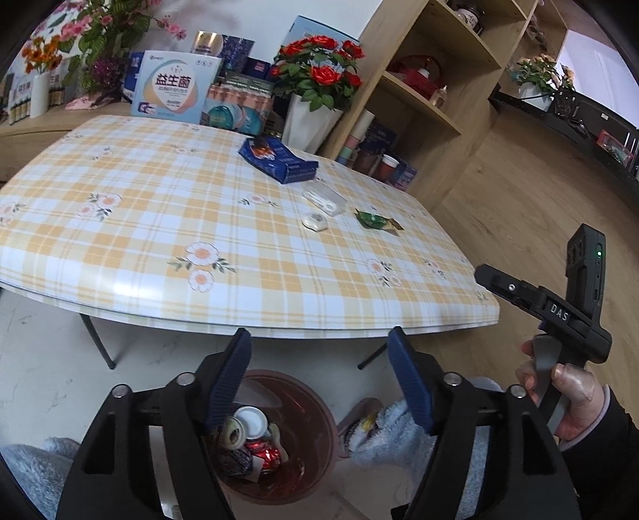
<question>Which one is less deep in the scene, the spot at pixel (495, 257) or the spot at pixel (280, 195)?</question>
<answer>spot at pixel (280, 195)</answer>
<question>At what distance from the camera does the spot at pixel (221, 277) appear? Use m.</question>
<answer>0.250</answer>
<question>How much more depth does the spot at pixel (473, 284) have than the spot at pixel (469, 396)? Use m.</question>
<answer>0.514</answer>
